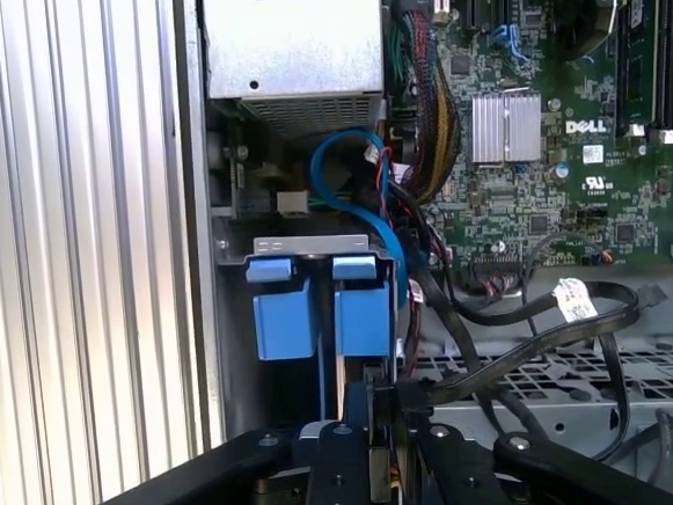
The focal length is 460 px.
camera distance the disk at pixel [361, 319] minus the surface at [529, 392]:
-7.6 cm.
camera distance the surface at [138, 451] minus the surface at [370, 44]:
19.5 cm.
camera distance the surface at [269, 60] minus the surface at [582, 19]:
-7.8 cm.
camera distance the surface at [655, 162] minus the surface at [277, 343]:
11.6 cm.
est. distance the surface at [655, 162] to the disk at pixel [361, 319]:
24.7 cm.
